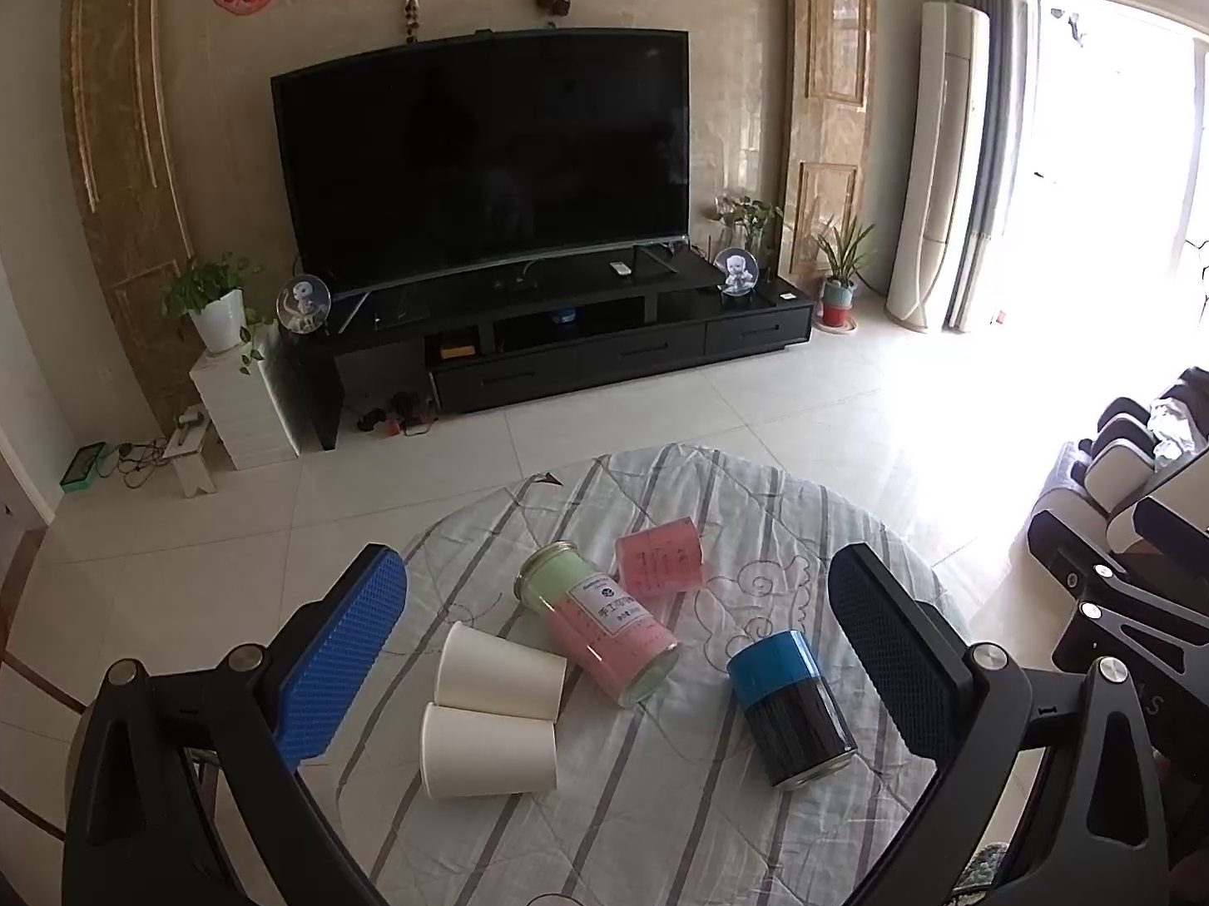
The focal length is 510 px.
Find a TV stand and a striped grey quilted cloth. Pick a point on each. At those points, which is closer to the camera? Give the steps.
TV stand: pixel (655, 319), depth: about 188.6 cm
Striped grey quilted cloth: pixel (664, 830), depth: about 25.9 cm
Comparison: 25.9 < 188.6
Closer to the camera: striped grey quilted cloth
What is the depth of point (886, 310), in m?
2.527
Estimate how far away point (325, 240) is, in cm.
148.0
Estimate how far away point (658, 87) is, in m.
1.572
